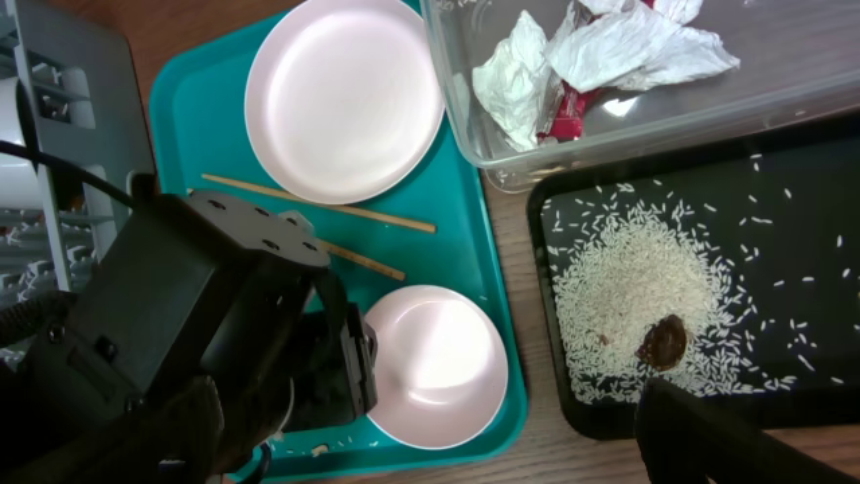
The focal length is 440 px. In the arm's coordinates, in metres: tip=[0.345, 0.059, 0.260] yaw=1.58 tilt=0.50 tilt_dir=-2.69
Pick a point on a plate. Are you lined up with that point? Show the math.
Plate: pixel (440, 369)
Spot straight below the gripper: (502, 292)
Error right in the picture: about -0.051 m
Error up in the picture: about -0.066 m
Picture right, in the arm's axes = (cos(yaw), sin(yaw)) = (cos(1.58), sin(1.58)) = (-0.009, 1.000)
Picture up, in the arm's axes = (-sin(yaw), cos(yaw)) = (-1.000, -0.009)
Move = error right * picture right + error up * picture up = -0.051 * (-0.009, 1.000) + (-0.066) * (-1.000, -0.009) = (0.066, -0.050) m
New position = tip + move = (0.345, 0.059) + (0.066, -0.050) = (0.411, 0.009) m
Distance to move = sqrt(0.066^2 + (-0.050)^2) = 0.083 m
Lined up (within 0.02 m)? 0.083 >= 0.02, so no
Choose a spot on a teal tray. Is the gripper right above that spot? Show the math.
Teal tray: pixel (449, 260)
Spot straight below the gripper: (502, 292)
Error right in the picture: about -0.044 m
Error up in the picture: about 0.024 m
Picture right, in the arm's axes = (cos(yaw), sin(yaw)) = (cos(1.58), sin(1.58)) = (-0.009, 1.000)
Picture up, in the arm's axes = (-sin(yaw), cos(yaw)) = (-1.000, -0.009)
Move = error right * picture right + error up * picture up = -0.044 * (-0.009, 1.000) + 0.024 * (-1.000, -0.009) = (-0.024, -0.044) m
New position = tip + move = (0.345, 0.059) + (-0.024, -0.044) = (0.321, 0.015) m
Distance to move = sqrt((-0.024)^2 + (-0.044)^2) = 0.050 m
Lined up (within 0.02 m)? 0.050 >= 0.02, so no
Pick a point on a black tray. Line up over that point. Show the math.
Black tray: pixel (808, 162)
Spot straight below the gripper: (502, 292)
Error right in the picture: about 0.211 m
Error up in the picture: about 0.095 m
Picture right, in the arm's axes = (cos(yaw), sin(yaw)) = (cos(1.58), sin(1.58)) = (-0.009, 1.000)
Picture up, in the arm's axes = (-sin(yaw), cos(yaw)) = (-1.000, -0.009)
Move = error right * picture right + error up * picture up = 0.211 * (-0.009, 1.000) + 0.095 * (-1.000, -0.009) = (-0.097, 0.210) m
New position = tip + move = (0.345, 0.059) + (-0.097, 0.210) = (0.248, 0.269) m
Distance to move = sqrt((-0.097)^2 + 0.210^2) = 0.231 m
Lined up before the move (within 0.02 m)? 0.231 >= 0.02, so no
